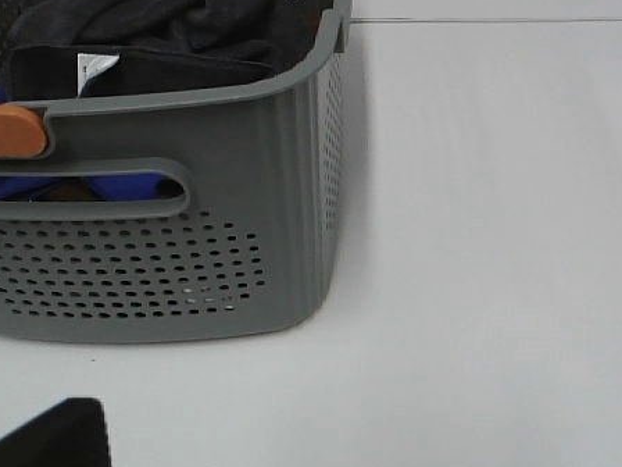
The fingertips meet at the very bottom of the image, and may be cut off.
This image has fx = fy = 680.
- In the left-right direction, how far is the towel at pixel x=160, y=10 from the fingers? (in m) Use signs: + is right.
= -0.148
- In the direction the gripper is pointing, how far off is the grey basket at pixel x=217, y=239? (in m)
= 0.243
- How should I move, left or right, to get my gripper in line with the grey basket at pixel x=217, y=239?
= left
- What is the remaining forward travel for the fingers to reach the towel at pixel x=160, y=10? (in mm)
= 414
